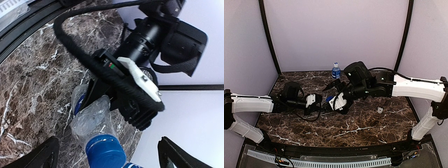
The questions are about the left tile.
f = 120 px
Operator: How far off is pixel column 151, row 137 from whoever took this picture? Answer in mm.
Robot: It's roughly 634mm from the lens.
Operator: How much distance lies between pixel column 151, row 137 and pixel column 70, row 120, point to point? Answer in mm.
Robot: ~523mm
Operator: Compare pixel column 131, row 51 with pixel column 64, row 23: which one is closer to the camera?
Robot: Pixel column 131, row 51 is nearer.
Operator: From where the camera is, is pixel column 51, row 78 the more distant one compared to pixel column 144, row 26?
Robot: Yes
